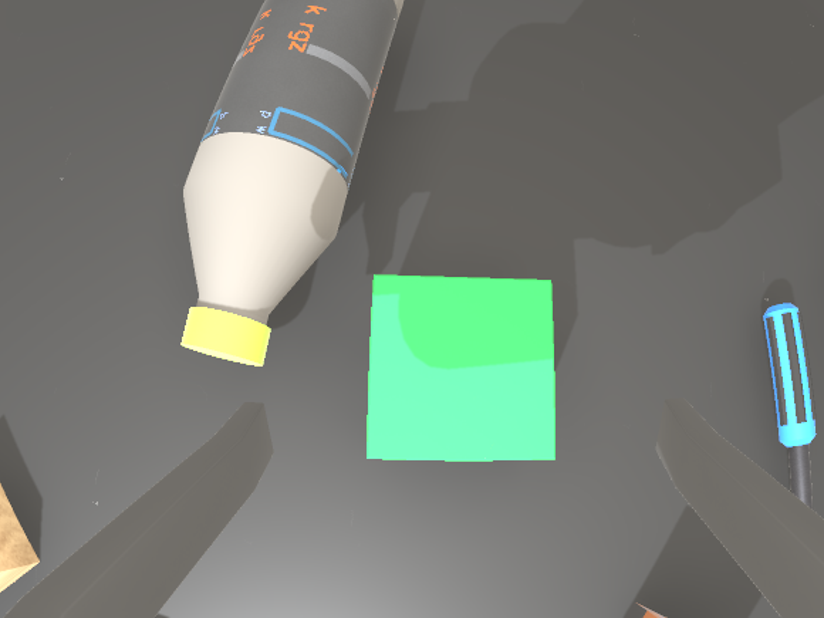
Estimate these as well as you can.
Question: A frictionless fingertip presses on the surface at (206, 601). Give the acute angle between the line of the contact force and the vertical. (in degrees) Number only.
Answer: 0

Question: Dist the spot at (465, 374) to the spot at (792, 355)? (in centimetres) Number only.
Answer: 15.1

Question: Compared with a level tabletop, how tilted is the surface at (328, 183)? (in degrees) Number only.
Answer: 64

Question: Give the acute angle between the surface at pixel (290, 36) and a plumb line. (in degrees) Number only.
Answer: 90

